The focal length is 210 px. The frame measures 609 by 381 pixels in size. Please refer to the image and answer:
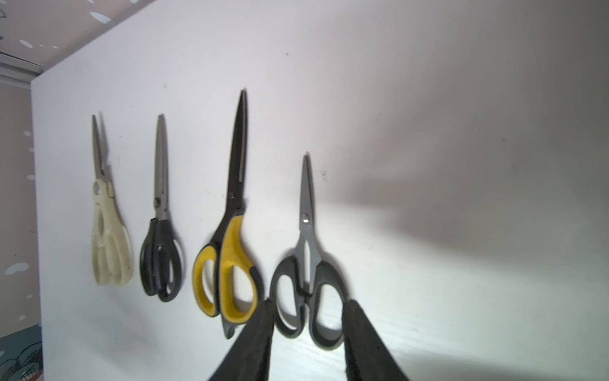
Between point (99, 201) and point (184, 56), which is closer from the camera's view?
point (184, 56)

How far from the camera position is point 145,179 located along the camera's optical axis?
0.223m

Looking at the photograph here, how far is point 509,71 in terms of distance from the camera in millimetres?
97

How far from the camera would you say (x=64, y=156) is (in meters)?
0.309

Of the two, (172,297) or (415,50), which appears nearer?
(415,50)

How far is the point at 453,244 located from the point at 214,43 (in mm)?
214

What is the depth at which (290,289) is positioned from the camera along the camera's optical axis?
0.491 ft

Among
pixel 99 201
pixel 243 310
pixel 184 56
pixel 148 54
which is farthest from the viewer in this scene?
pixel 99 201

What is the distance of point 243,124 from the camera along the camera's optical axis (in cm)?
16.2

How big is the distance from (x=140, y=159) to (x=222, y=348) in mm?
191

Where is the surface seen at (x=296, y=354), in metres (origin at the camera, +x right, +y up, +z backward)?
(-0.005, -0.108, -0.149)

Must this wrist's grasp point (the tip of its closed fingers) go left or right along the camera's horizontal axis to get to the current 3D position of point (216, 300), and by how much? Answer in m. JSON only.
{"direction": "left", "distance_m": 0.069}

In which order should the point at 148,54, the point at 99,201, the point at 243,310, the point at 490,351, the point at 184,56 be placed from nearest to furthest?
1. the point at 490,351
2. the point at 243,310
3. the point at 184,56
4. the point at 148,54
5. the point at 99,201

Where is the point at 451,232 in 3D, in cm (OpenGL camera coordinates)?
(7.5, -2.0, -10.8)

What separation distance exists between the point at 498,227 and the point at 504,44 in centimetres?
7.9

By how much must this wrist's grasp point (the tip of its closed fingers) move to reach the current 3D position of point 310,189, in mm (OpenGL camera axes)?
(4, 51, -46)

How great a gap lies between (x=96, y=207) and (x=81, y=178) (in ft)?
0.225

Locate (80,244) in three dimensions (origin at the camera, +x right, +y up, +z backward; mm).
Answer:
(-309, -71, -295)

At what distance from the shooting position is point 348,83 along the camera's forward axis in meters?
0.129

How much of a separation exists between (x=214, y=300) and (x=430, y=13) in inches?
8.77

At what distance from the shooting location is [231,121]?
17.0 cm

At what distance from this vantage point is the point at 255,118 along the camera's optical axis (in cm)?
15.9

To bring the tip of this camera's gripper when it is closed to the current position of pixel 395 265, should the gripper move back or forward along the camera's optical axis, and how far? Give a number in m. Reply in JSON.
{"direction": "forward", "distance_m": 0.024}

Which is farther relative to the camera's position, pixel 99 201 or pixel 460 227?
pixel 99 201

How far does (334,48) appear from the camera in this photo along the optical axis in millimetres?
133

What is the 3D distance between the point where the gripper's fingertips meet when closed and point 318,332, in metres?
0.060

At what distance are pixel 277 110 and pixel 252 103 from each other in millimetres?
24
